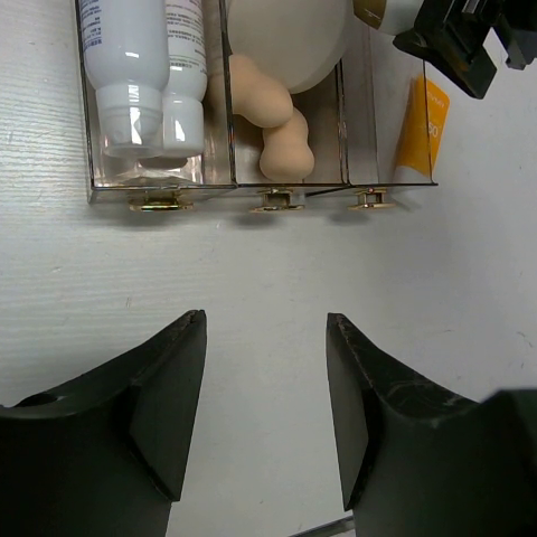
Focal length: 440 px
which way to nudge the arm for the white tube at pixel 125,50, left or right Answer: Left, that's it.
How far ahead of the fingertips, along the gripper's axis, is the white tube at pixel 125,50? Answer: 0.141 m ahead.
